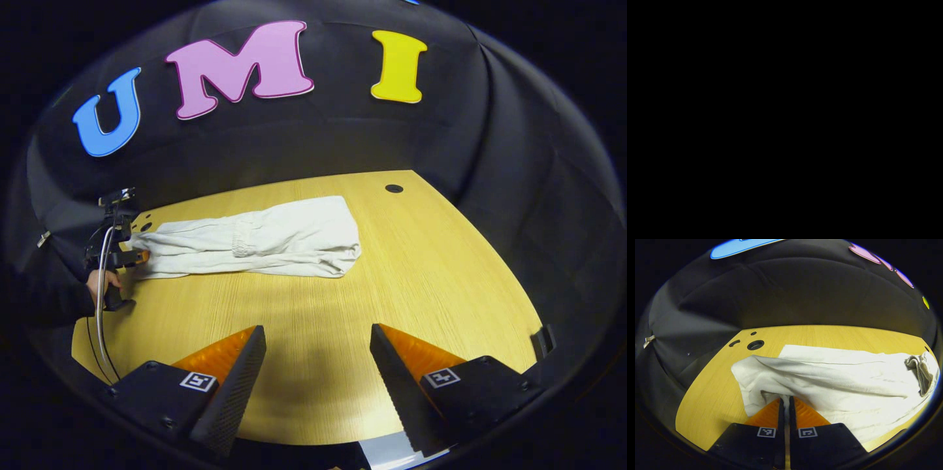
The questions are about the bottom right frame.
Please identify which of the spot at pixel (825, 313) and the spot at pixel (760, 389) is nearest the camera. the spot at pixel (760, 389)
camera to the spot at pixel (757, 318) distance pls 34.5 centimetres
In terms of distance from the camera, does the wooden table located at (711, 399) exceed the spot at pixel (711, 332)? no
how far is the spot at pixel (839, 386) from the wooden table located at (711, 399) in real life 23.7 centimetres
